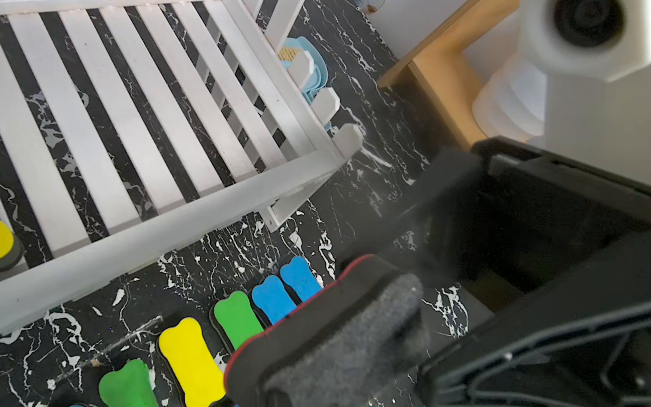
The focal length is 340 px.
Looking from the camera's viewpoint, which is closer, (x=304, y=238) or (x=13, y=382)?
(x=13, y=382)

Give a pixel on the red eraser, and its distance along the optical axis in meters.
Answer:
(345, 357), 0.093 meters

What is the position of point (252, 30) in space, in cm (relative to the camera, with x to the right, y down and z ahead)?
(-6.7, -14.3, 29.9)

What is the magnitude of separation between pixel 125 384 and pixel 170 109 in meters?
0.20

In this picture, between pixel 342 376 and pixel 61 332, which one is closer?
pixel 342 376

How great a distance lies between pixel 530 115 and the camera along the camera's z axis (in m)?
0.52

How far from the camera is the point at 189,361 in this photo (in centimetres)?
27.0

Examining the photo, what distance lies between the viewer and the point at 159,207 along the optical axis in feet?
0.65

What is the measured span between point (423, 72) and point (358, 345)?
1.792 ft

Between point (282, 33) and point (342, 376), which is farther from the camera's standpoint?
point (282, 33)

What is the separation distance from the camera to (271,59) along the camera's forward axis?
0.29 metres

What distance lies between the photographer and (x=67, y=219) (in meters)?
0.17

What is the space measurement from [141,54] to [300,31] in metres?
0.39

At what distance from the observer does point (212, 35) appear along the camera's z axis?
312 mm

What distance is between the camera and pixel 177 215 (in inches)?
7.64

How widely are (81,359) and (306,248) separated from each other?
0.25m

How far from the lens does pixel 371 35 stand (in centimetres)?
69.3

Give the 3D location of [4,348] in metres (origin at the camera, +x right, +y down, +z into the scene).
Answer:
(-0.248, 0.105, 0.219)
